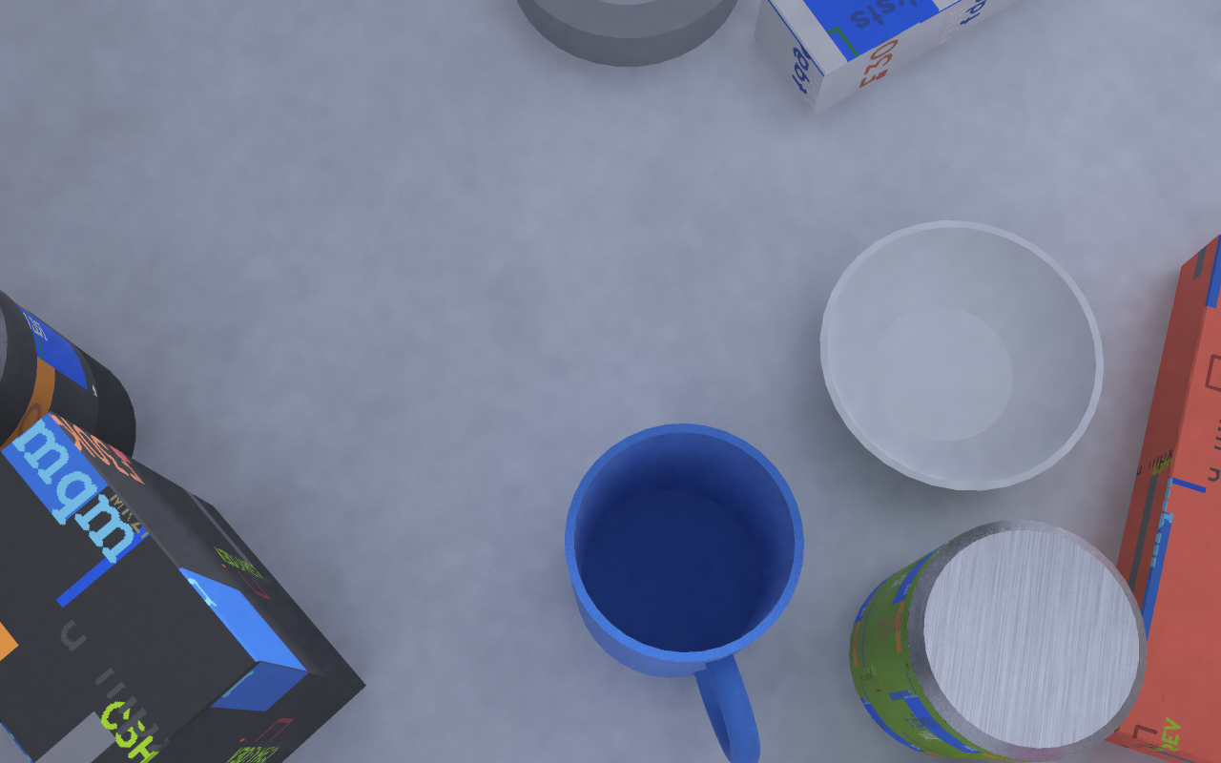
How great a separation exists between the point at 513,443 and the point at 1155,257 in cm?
28.4

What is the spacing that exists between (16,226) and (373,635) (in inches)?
9.36

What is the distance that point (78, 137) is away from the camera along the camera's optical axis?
55.7cm

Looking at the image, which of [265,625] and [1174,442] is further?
[1174,442]

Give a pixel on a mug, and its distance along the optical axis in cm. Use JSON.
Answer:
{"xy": [686, 562], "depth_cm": 50.2}

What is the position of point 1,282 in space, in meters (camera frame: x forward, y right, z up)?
(0.539, -0.259, 0.042)

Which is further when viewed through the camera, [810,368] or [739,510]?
[810,368]

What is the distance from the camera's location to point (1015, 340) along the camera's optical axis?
52.4cm

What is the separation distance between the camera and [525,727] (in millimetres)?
489

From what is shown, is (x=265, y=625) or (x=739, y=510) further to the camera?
(x=739, y=510)

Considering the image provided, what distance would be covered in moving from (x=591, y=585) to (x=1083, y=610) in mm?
188

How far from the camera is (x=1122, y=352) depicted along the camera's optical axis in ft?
1.737

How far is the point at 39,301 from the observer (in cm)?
53.6

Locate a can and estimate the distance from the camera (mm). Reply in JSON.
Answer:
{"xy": [1002, 647], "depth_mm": 389}

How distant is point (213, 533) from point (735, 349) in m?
0.220

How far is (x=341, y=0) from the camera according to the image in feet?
1.888

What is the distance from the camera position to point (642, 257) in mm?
541

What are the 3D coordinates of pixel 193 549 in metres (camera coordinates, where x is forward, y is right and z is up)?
(0.390, -0.128, -0.052)

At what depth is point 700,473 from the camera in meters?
0.471
